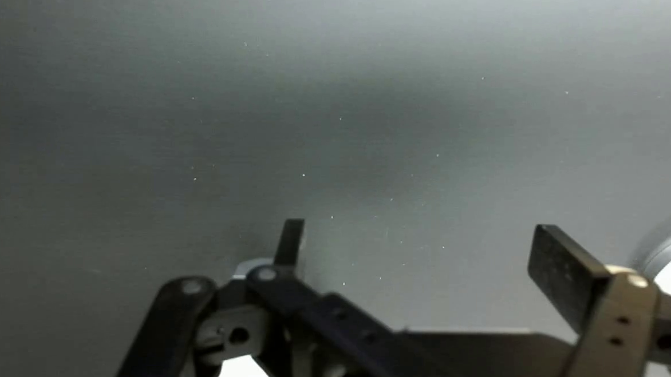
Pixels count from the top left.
Need the farther of pixel (592, 190) and pixel (451, 345) from the camera.
Probably pixel (592, 190).
checking depth order, pixel (142, 302) or pixel (146, 63) nearer the camera?
Pixel (146, 63) is nearer.
Report the point-to-point distance between pixel (297, 0) and pixel (592, 190).
They're about 0.372 m apart.
Could you estimate how far pixel (197, 105) is from the camera?
About 0.438 m.
